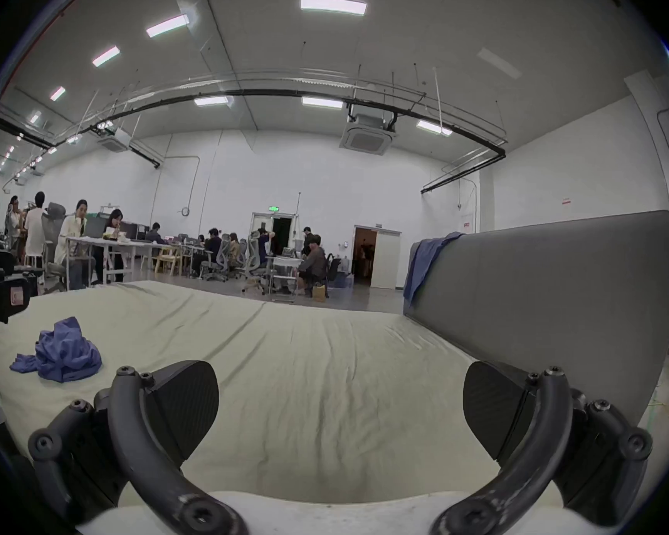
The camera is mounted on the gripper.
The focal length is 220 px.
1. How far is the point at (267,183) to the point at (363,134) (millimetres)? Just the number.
4325
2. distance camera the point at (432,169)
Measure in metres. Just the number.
7.421
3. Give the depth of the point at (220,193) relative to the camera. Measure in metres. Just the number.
6.775
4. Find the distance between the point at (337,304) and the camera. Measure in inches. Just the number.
170.7
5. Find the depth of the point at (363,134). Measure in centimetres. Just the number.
371.1
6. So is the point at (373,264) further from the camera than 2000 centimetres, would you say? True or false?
False.
